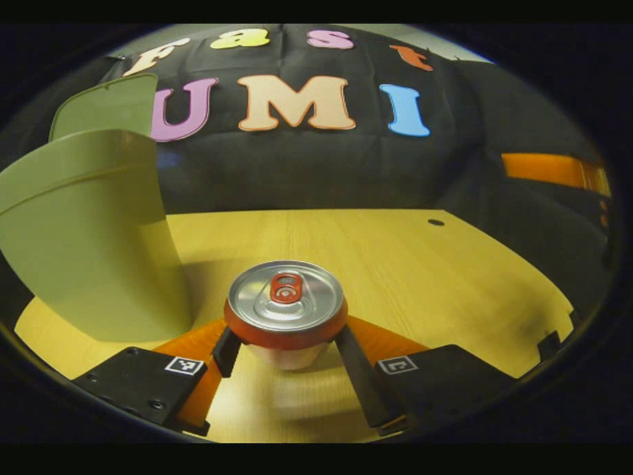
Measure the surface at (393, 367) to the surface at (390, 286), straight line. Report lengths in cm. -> Straight line: 31.8cm.
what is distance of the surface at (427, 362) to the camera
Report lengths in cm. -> Estimated at 7.0cm.
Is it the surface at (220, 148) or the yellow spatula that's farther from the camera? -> I don't see a yellow spatula.
